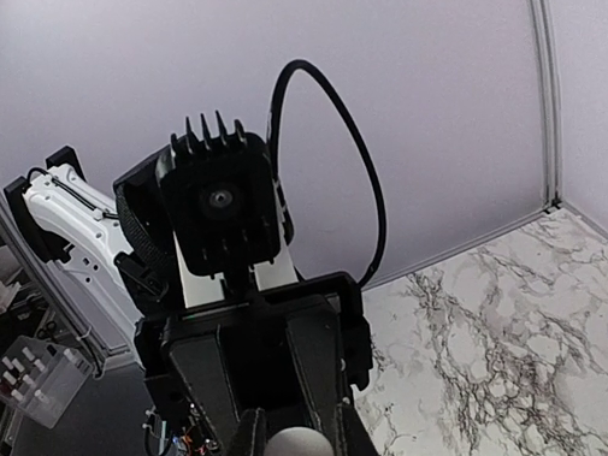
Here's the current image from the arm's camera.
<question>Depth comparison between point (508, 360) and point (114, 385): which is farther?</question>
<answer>Point (114, 385).</answer>
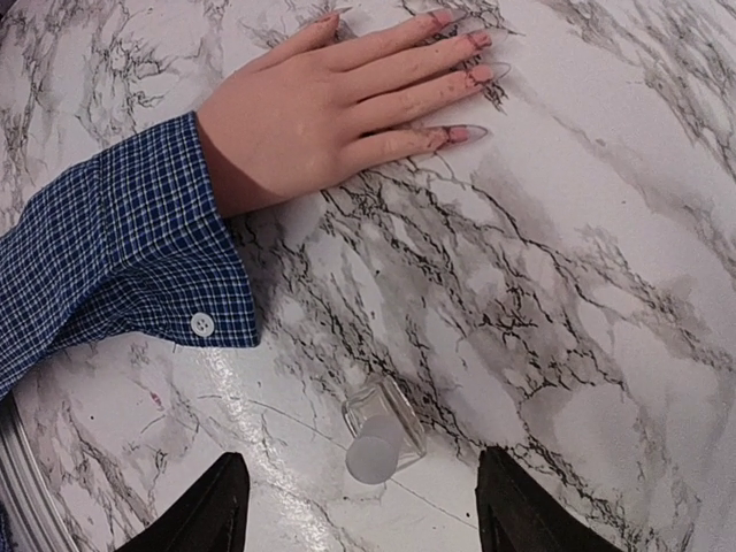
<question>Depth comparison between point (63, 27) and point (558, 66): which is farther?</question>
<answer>Point (63, 27).</answer>
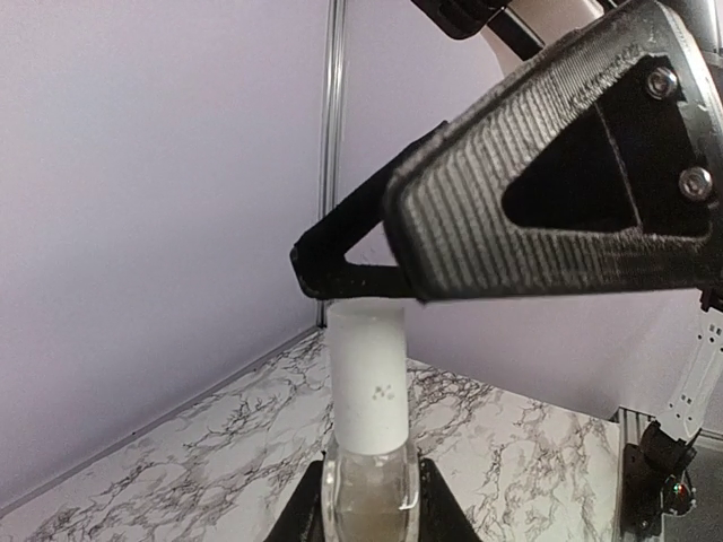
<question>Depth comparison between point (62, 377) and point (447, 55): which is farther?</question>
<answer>Point (447, 55).</answer>
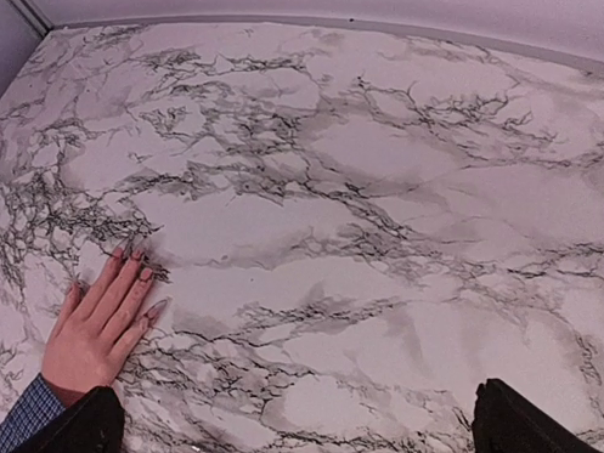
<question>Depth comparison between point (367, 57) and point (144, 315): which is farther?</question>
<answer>Point (367, 57).</answer>
